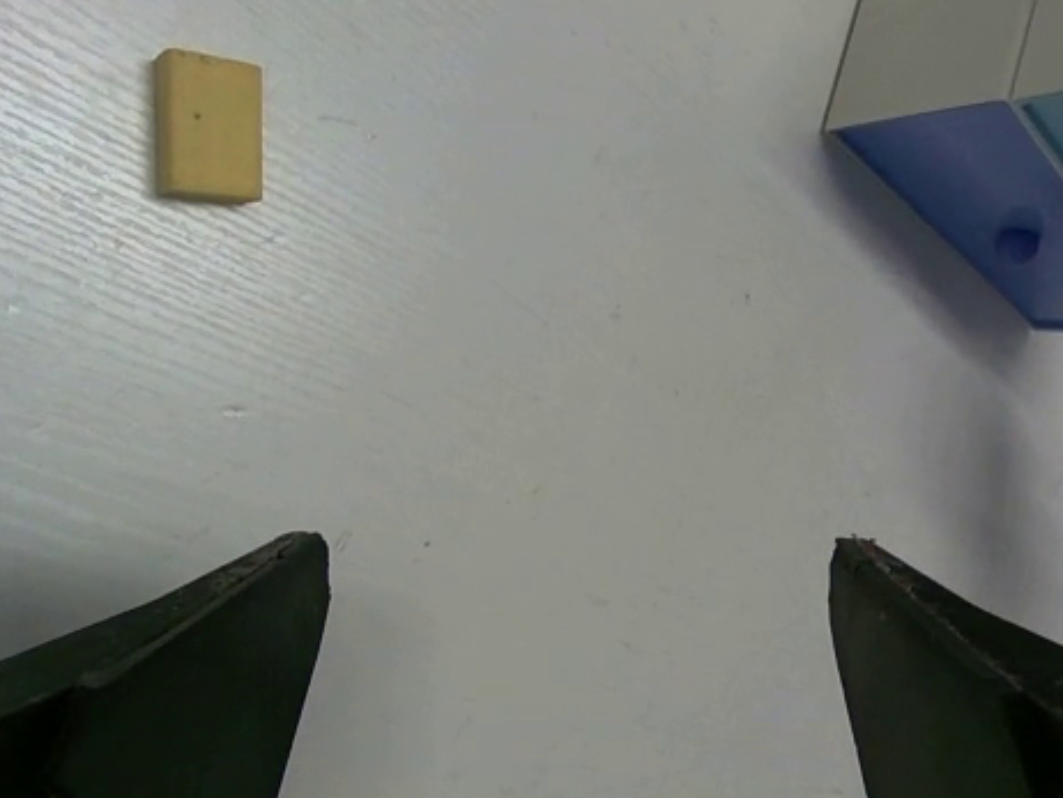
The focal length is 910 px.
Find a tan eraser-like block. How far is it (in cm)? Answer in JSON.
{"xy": [205, 100], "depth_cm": 21.2}
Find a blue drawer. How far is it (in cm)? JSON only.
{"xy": [969, 169], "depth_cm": 37.5}
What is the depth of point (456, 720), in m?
0.29
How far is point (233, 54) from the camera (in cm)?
22.6
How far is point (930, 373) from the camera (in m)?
0.46
